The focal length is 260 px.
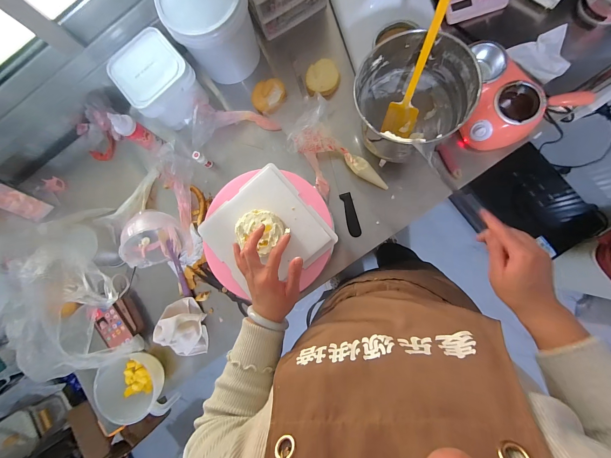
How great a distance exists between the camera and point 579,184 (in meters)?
1.031

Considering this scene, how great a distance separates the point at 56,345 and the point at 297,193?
0.688 m

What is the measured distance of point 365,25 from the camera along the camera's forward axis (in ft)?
2.290

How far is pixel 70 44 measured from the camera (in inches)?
24.99

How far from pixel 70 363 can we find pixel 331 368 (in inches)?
29.57

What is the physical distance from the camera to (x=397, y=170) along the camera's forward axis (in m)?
0.695

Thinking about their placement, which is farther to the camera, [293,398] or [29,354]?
[29,354]

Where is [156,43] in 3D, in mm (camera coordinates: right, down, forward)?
(-363, -452, 642)

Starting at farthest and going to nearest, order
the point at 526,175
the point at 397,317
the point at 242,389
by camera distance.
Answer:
the point at 526,175 > the point at 242,389 > the point at 397,317

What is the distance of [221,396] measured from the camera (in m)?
0.420

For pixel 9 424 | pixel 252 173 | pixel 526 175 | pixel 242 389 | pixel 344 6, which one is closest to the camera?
pixel 242 389

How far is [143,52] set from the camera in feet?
2.100

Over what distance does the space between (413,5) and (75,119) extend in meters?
0.993

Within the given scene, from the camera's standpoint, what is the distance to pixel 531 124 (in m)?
0.582

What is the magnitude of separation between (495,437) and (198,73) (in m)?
0.945

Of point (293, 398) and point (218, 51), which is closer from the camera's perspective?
point (293, 398)

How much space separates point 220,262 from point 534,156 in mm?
1251

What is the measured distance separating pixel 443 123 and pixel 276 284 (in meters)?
0.535

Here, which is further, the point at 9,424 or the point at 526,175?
the point at 9,424

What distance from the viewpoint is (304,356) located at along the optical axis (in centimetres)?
33.7

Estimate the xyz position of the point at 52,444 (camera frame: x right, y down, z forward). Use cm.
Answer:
(-123.2, 104.6, 128.4)

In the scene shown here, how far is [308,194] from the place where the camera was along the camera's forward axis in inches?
22.92

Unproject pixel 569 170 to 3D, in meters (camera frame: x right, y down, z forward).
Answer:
(1.041, -0.230, 1.042)
